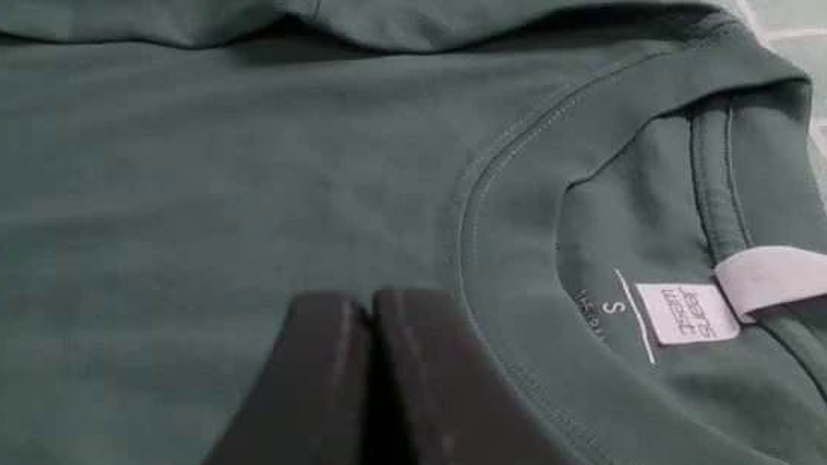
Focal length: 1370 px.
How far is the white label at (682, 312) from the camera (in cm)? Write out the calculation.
Real size ≈ 2.0 cm
Opposite edges: (646, 315), (729, 310)
Apparent size = √((729 - 646)² + (315 - 310)²) = 83 px
Distance = focal length · real size / apparent size = 1370 · 2.0 / 83 = 33.0 cm
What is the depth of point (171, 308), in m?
0.334
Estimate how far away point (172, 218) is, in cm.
36.1
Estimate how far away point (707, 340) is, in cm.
31.5
